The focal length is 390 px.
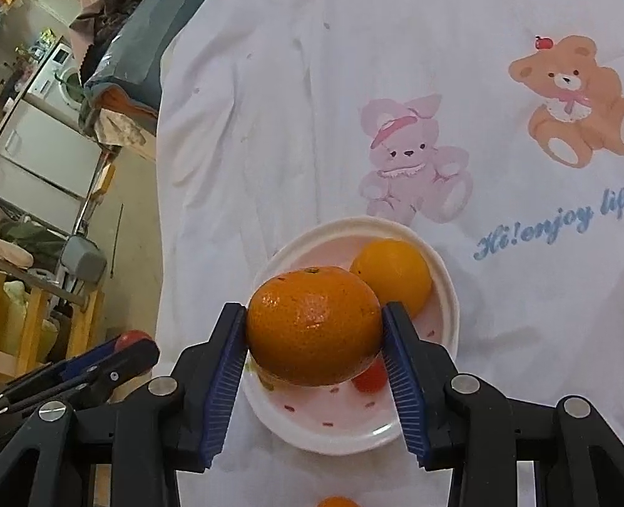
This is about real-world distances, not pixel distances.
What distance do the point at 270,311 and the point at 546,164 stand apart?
255 mm

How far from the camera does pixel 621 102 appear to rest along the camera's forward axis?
0.220 metres

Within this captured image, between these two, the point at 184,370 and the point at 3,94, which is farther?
the point at 3,94

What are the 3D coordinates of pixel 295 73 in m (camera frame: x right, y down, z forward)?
(-0.022, -0.238, 0.474)

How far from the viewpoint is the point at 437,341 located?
0.269 meters

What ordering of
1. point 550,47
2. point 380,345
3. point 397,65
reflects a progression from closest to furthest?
point 380,345 < point 550,47 < point 397,65

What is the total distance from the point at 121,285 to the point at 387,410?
1.633 metres

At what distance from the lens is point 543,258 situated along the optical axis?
0.778 ft

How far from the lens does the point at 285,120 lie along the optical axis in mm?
449

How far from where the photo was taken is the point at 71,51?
7.197 ft

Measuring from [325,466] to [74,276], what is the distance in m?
1.933

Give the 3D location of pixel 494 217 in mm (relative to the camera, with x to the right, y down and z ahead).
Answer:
(140, -25, 272)

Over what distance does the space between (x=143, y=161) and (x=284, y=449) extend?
6.676ft

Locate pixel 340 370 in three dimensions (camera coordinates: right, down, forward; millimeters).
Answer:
(8, 34, 108)

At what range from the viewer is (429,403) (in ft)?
0.241

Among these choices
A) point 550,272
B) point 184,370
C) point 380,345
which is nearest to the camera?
point 184,370

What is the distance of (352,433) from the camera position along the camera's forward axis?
0.889 ft

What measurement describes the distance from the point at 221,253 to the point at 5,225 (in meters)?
2.257

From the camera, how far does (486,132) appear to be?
295 millimetres

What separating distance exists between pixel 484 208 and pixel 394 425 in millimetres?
177

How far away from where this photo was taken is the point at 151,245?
157.5cm

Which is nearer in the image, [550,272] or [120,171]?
[550,272]

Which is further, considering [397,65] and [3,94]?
[3,94]
